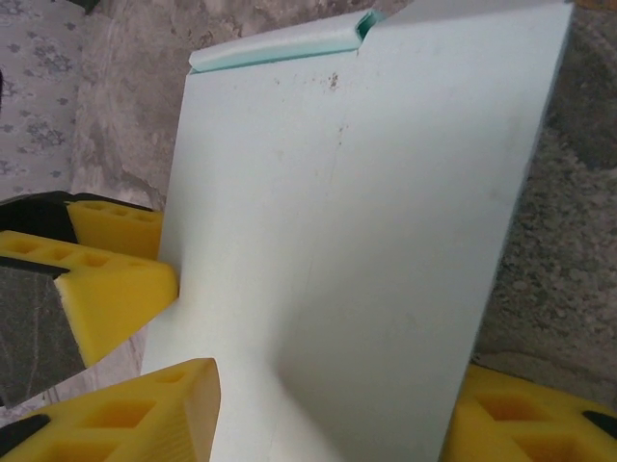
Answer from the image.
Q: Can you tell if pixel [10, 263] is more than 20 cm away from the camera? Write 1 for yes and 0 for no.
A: 0
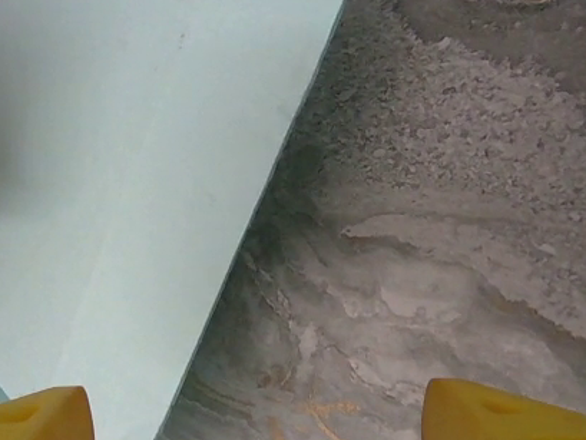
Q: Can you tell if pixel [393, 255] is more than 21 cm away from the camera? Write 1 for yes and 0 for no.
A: 0
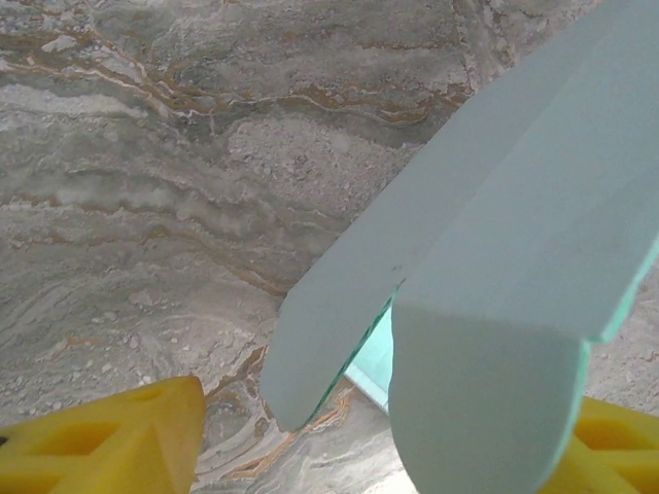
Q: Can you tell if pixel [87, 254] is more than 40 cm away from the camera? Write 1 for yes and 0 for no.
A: 0
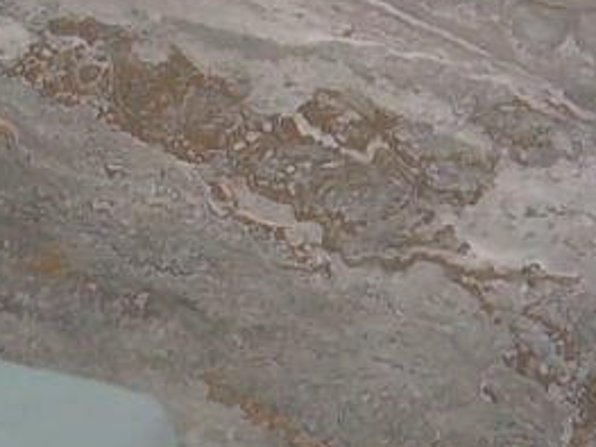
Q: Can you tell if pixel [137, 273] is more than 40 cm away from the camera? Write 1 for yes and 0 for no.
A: 0
